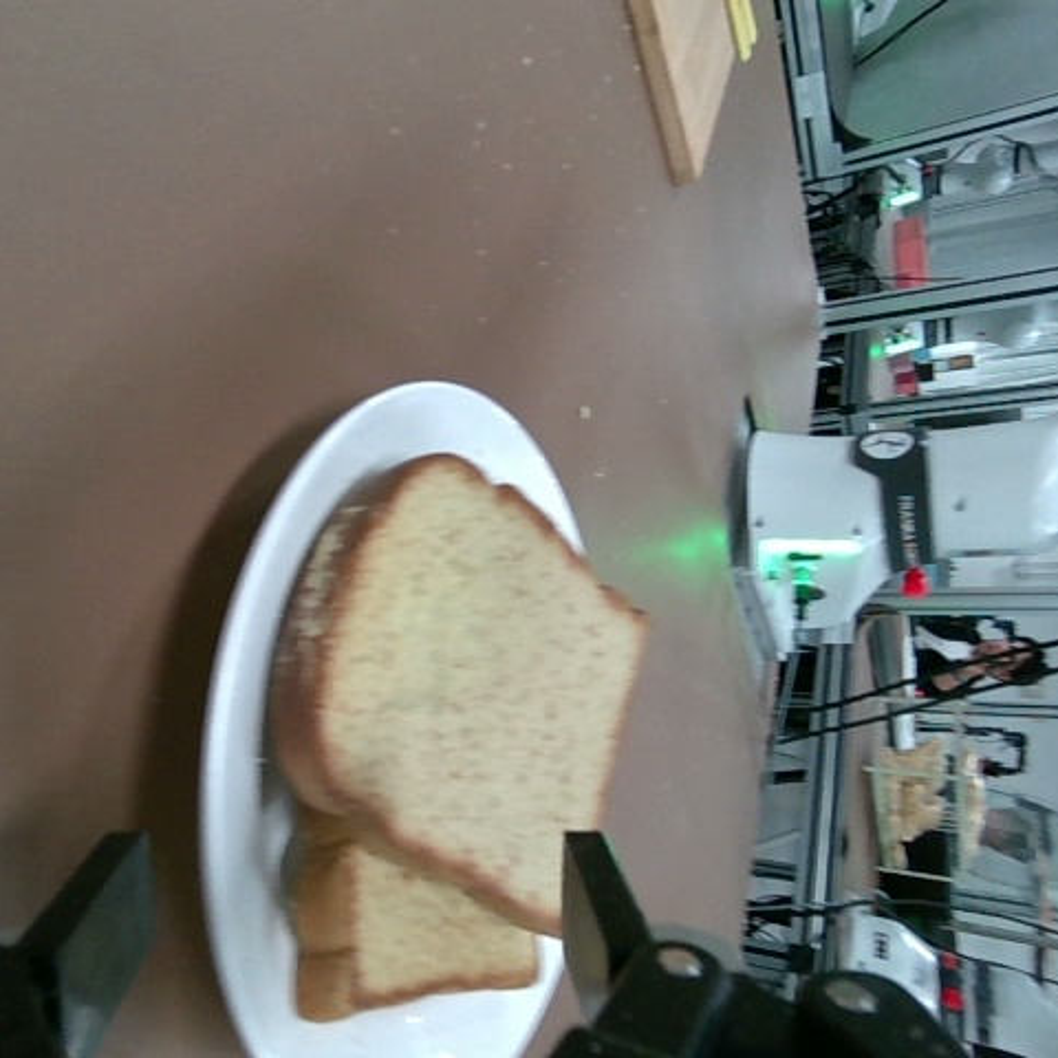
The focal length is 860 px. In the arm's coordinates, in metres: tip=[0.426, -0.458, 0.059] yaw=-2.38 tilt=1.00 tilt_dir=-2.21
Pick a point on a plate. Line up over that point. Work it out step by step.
Plate: pixel (234, 761)
Where the gripper would land: (117, 812)
Error right in the image ≈ 0.016 m
Error up in the image ≈ 0.012 m
Image right, in the arm's axes = (cos(yaw), sin(yaw)) = (cos(-2.38), sin(-2.38)) = (-0.724, -0.690)
Image up, in the arm's axes = (-sin(yaw), cos(yaw)) = (0.690, -0.724)
Move = error right × image right + error up × image up = 0.016 × (-0.724, -0.690) + 0.012 × (0.690, -0.724) = (-0.003, -0.020) m
Goal = tip + move = (0.426, -0.458) + (-0.003, -0.020) = (0.423, -0.478) m
Length of the move = √((-0.003)² + (-0.020)²) = 0.02022 m
Lined up to begin with (within 0.02 m)? 0.02022 ≥ 0.02, so no
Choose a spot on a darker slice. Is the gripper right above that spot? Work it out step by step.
Darker slice: pixel (408, 946)
Where the gripper would land: (117, 812)
Error right in the image ≈ 0.071 m
Error up in the image ≈ -0.049 m
Image right, in the arm's axes = (cos(yaw), sin(yaw)) = (cos(-2.38), sin(-2.38)) = (-0.724, -0.690)
Image up, in the arm's axes = (-sin(yaw), cos(yaw)) = (0.690, -0.724)
Move = error right × image right + error up × image up = 0.071 × (-0.724, -0.690) + (-0.049) × (0.690, -0.724) = (-0.085, -0.014) m
Goal = tip + move = (0.426, -0.458) + (-0.085, -0.014) = (0.341, -0.472) m
Length of the move = √((-0.085)² + (-0.014)²) = 0.086 m
Lined up (within 0.02 m)? 0.086 ≥ 0.02, so no
